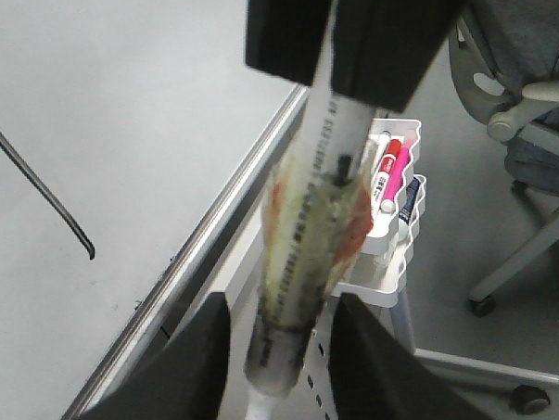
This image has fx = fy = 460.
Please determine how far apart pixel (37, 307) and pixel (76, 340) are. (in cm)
2.9 cm
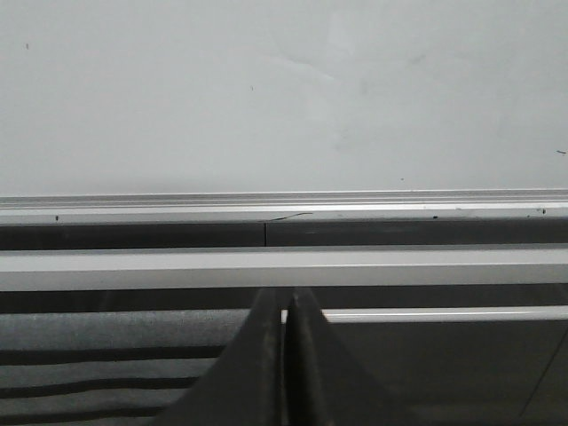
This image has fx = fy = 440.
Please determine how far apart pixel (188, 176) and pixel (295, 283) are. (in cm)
10.0 cm
